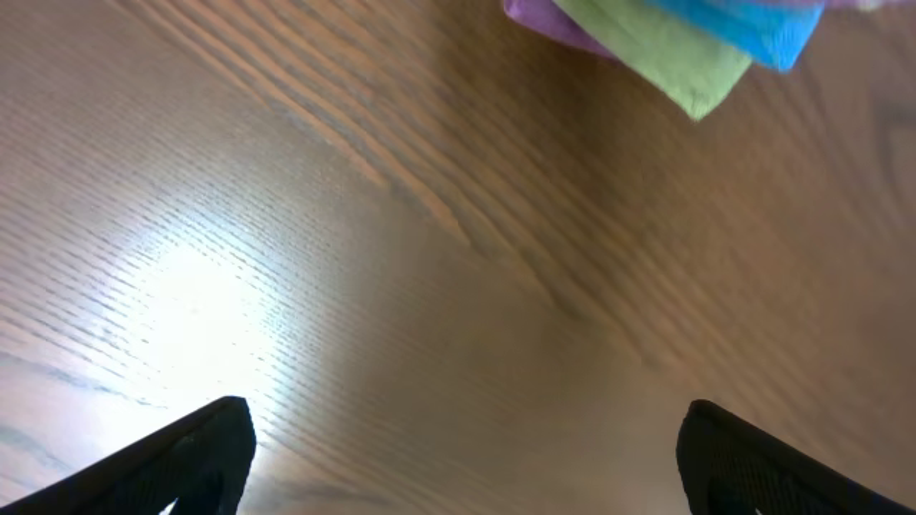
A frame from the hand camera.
Along the gripper's forward direction, how far do the fingertips have left to the cloth at pixel (689, 63)?
[A] 124 mm [B] 338 mm [C] 205 mm [D] 558 mm
Answer:
C
Does reaching the cloth at pixel (689, 63) mean moving the hand left or right?
[A] left [B] right
Answer:
B
Give the vertical distance between the gripper's pointing direction and the cloth at pixel (689, 63) in the hand-mounted camera view.
[A] down 56 mm [B] up 56 mm
Answer:
B
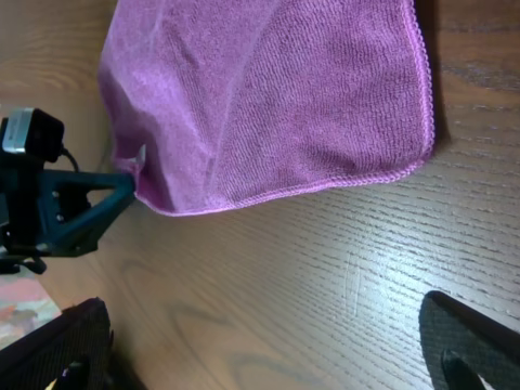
Along the gripper's forward direction, how far do the fingertips have left to the cloth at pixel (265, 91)?
[A] 78 mm [B] 145 mm [C] 42 mm [D] 23 mm
Answer:
B
Give the vertical distance between the gripper's pointing direction and the cloth in the hand-mounted camera view.
[A] down 39 mm [B] up 39 mm
Answer:
B
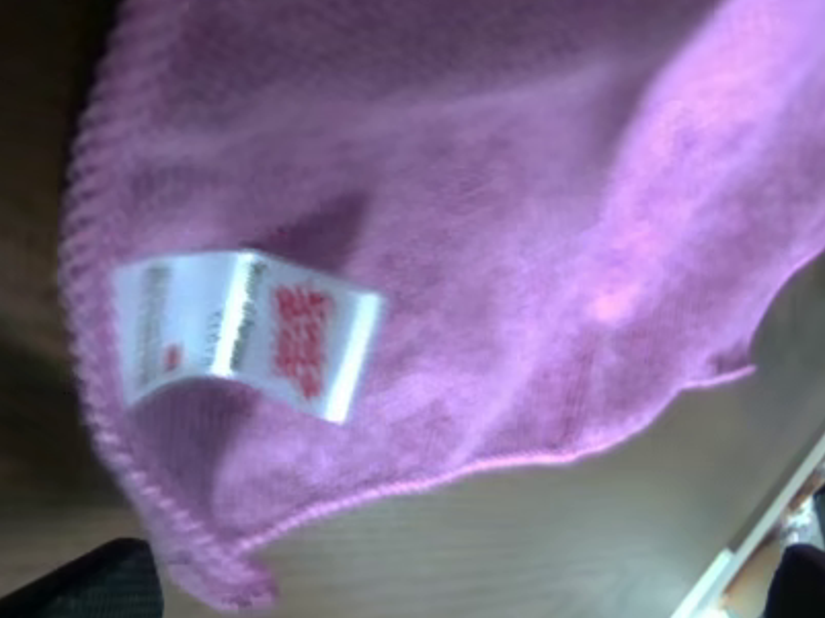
Along the gripper's forward direction, how far do the fingertips have left to the cloth at pixel (567, 150)?
[A] 64 mm [B] 45 mm
Answer:
A
Give the vertical distance between the gripper's pointing direction and the cloth at pixel (567, 150) in the hand-mounted camera view.
[A] down 48 mm [B] up 48 mm
Answer:
B
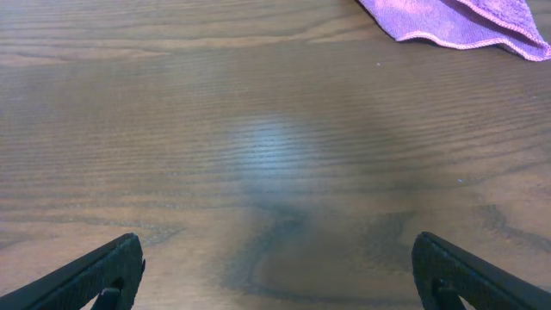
Along the gripper's forward direction, how far do the fingertips have left to the cloth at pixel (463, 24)?
[A] 383 mm [B] 227 mm
Answer:
B
Give the vertical distance between the gripper's pointing direction and the cloth in the hand-mounted camera view.
[A] up 74 mm [B] down 74 mm
Answer:
A
